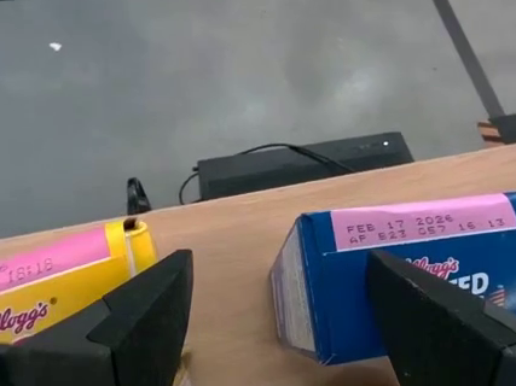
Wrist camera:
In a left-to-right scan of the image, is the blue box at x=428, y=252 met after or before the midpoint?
after
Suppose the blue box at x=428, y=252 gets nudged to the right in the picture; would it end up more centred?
no
